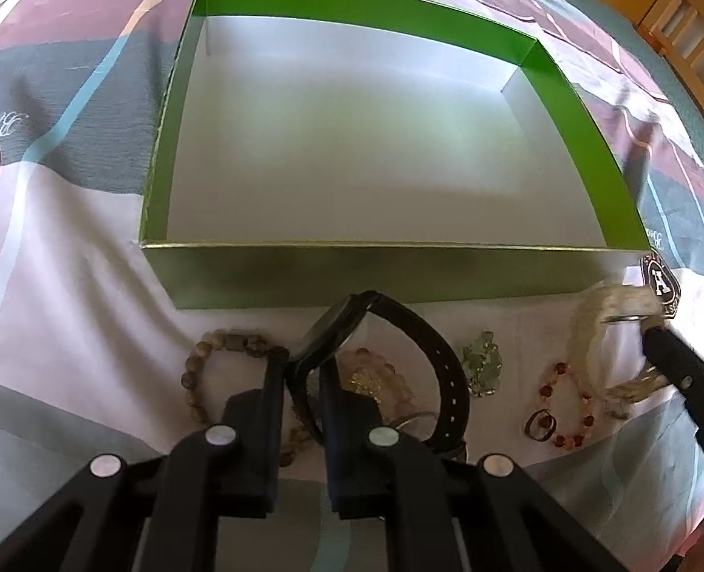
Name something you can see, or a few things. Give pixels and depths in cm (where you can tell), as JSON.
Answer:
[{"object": "brown bead bracelet", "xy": [207, 363]}, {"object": "small ring", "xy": [541, 425]}, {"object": "open green box", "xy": [359, 272], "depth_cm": 14.9}, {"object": "black watch", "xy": [426, 345]}, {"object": "red bead bracelet", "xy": [567, 405]}, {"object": "green pendant", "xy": [481, 370], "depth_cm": 20.4}]

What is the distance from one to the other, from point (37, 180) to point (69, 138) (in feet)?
0.15

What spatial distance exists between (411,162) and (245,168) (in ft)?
0.36

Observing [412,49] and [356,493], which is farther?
[412,49]

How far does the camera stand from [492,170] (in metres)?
0.26

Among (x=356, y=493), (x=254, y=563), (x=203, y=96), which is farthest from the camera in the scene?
(x=203, y=96)

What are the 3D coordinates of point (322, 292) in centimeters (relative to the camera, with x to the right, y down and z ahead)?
(-1.3, 0.3, 16.9)

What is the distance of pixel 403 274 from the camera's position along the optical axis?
159mm

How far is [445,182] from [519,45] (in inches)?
6.44

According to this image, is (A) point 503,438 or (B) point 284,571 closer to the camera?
(B) point 284,571

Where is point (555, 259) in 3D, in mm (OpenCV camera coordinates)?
(102, -12, 166)

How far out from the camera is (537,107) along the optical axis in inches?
10.68

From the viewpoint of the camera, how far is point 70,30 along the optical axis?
214mm

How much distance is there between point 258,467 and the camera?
0.07 meters

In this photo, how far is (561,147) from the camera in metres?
0.25

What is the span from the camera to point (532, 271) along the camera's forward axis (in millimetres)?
180

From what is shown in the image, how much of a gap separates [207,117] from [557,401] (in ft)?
0.97

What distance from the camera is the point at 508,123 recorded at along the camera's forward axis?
0.967ft
